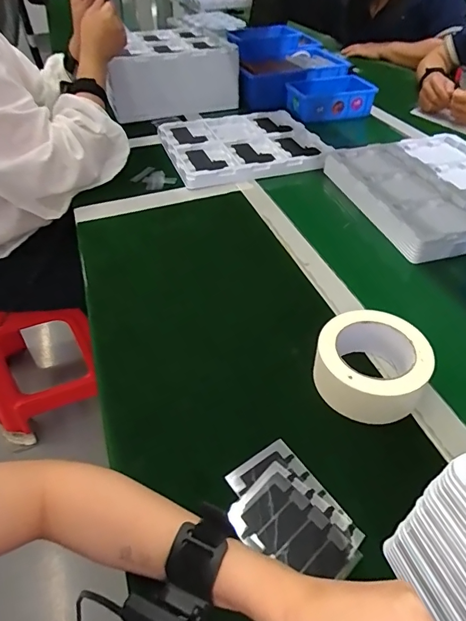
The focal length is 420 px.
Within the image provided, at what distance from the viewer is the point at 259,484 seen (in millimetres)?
367

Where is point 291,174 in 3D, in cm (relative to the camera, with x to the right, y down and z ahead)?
(11.5, -26.7, 81.6)

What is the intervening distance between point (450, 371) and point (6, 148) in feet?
2.67

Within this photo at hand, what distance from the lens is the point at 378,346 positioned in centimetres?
46.3

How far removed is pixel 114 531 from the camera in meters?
0.30

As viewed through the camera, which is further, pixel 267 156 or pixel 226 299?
pixel 267 156

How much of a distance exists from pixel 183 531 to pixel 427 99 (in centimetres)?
110.2

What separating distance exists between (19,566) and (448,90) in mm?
1499

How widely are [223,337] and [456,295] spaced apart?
1.167 feet

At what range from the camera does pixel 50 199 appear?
2.509 ft

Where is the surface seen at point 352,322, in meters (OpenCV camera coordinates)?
(0.128, 0.013, 0.443)

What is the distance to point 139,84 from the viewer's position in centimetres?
102.8

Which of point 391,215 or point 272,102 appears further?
point 272,102

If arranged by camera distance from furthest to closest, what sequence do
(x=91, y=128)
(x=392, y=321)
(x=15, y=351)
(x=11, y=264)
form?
(x=15, y=351) > (x=11, y=264) > (x=91, y=128) > (x=392, y=321)

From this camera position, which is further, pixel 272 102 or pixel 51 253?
pixel 272 102

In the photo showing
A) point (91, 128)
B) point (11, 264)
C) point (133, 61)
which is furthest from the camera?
point (133, 61)

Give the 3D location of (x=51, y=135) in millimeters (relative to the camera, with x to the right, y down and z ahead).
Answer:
(-314, -303, 718)

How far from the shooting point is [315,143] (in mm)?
876

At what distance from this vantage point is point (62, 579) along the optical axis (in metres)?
0.95

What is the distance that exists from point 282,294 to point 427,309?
242 mm

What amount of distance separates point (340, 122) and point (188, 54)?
1.349ft

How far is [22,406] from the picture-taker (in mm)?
1121

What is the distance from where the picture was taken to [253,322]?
53.1 cm
